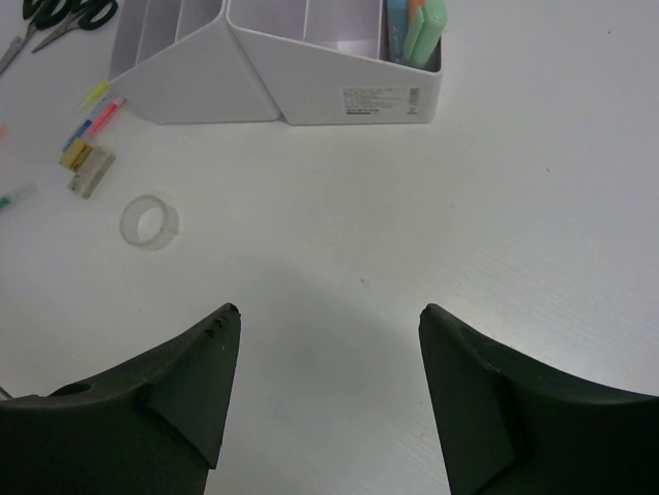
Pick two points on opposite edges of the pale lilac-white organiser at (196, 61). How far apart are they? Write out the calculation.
Actual span ≈ 28.8 cm
Edges: (111, 62), (440, 62)
Apparent span = 440 - 111 = 329 px
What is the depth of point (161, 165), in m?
0.410
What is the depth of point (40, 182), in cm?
43.1
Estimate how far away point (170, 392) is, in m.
0.084
